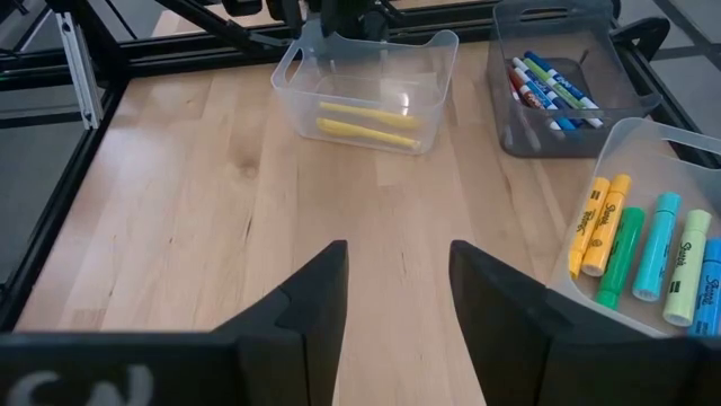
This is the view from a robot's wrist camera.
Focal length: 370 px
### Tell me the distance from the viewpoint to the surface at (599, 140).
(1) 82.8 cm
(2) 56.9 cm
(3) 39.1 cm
3

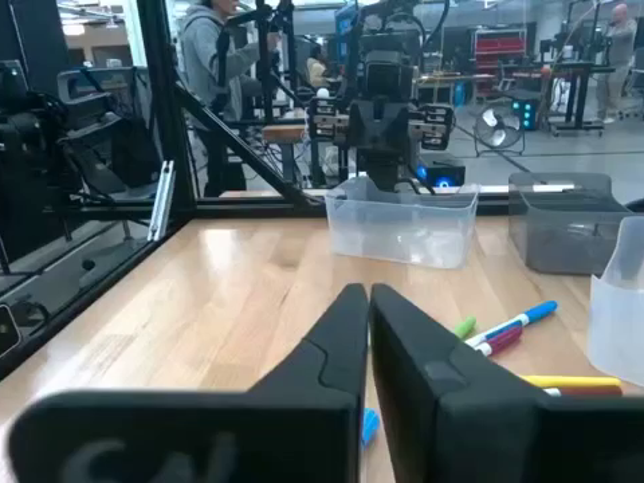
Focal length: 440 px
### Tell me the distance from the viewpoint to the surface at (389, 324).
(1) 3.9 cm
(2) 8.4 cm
2

